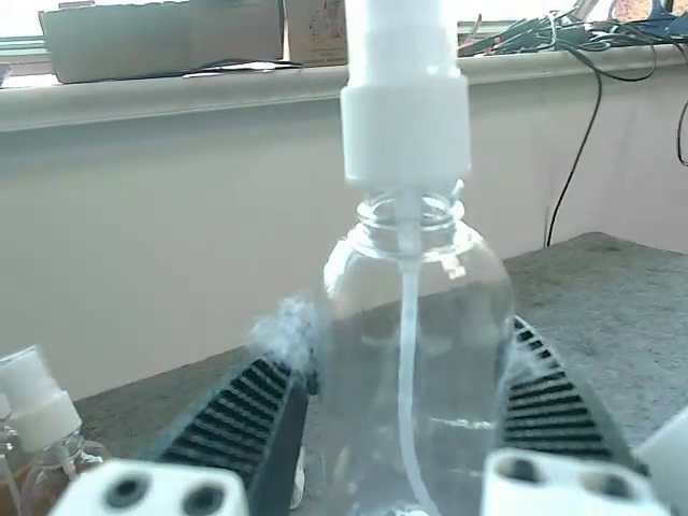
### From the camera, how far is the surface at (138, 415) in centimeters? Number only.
40.8

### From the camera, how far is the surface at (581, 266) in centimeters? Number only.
61.5

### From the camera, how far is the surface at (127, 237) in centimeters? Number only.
43.9

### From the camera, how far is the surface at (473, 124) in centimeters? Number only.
59.8

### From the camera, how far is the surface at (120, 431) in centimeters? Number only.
39.0

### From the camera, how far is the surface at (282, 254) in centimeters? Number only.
51.1

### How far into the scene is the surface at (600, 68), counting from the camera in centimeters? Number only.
65.3

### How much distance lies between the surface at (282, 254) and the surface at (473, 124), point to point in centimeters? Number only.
29.0

